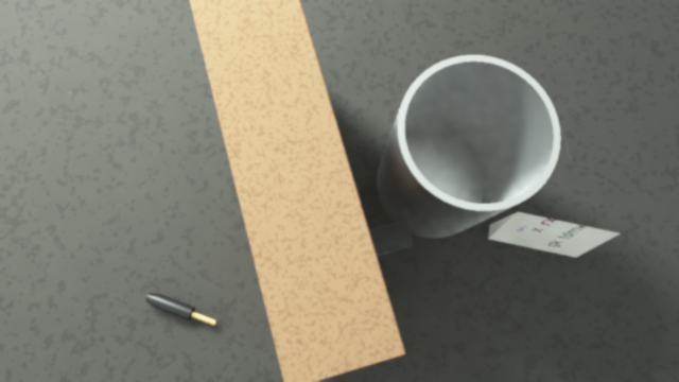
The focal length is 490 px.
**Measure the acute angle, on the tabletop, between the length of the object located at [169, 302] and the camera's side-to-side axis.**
Roughly 20 deg

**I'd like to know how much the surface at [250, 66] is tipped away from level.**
Roughly 0 deg

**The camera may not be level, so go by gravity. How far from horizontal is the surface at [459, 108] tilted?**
Roughly 90 deg

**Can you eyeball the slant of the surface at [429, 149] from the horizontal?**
Roughly 0 deg

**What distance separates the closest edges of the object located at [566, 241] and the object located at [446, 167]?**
Roughly 10 mm

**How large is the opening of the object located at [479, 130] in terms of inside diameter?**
Roughly 77 mm

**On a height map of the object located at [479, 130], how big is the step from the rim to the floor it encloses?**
Roughly 113 mm

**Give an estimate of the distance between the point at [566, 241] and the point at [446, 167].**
Roughly 97 mm

